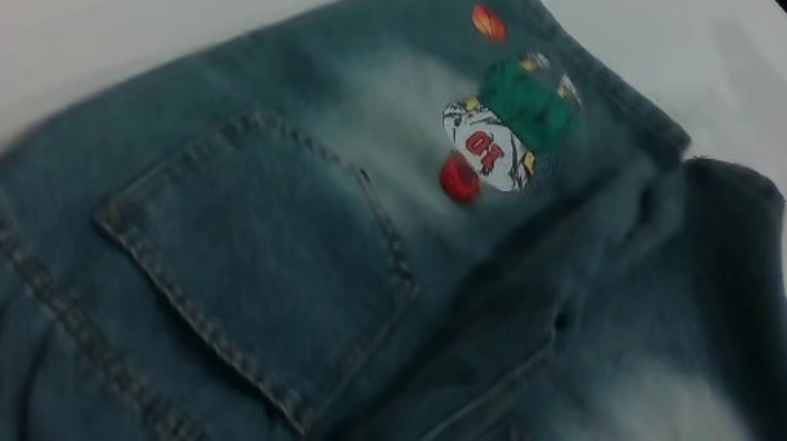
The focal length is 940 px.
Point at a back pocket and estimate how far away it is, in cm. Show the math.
Location: (264, 236)
Opposite edges: (186, 148), (370, 352)
Size in the image = √((370 - 186)² + (352 - 148)²) = 275 px
Actual size ≈ 11.6 cm
Distance from the camera = focal length · actual size / size in the image = 940 · 11.6 / 275 = 39.7 cm
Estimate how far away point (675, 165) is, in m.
0.583
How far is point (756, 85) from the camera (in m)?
0.711
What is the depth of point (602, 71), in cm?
61.0
